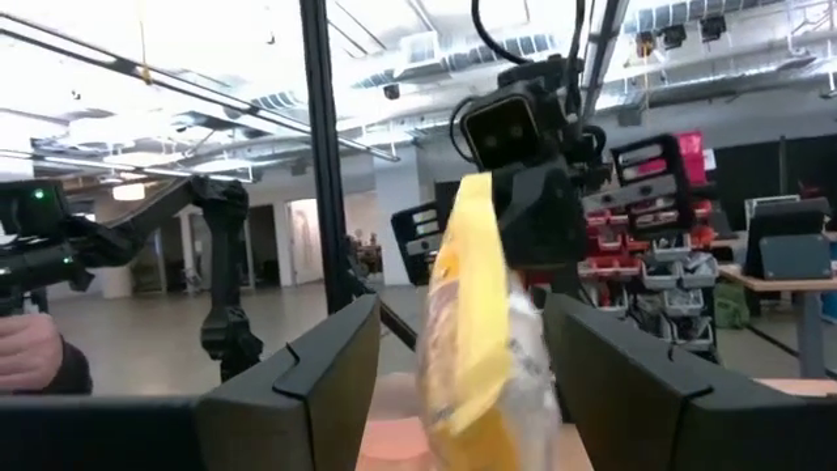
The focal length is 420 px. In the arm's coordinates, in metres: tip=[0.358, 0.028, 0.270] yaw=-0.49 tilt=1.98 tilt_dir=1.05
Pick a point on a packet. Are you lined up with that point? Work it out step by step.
Packet: at (487, 390)
Where the gripper would land if lowered straight down: (469, 416)
Gap right in the image ≈ 0.005 m
Gap up in the image ≈ 0.003 m
Image right, in the arm's axes = (cos(yaw), sin(yaw)) = (cos(-0.49), sin(-0.49)) = (0.882, -0.471)
Image up, in the arm's axes = (-sin(yaw), cos(yaw)) = (0.471, 0.882)
Move = gap right × image right + gap up × image up = 0.005 × (0.882, -0.471) + 0.003 × (0.471, 0.882) = (0.006, 0.000) m
New position = tip + move = (0.358, 0.028) + (0.006, 0.000) = (0.364, 0.028) m
Distance to move = √(0.006² + 0.000²) = 0.006 m
Lined up (within 0.02 m)? 0.006 < 0.02, so yes
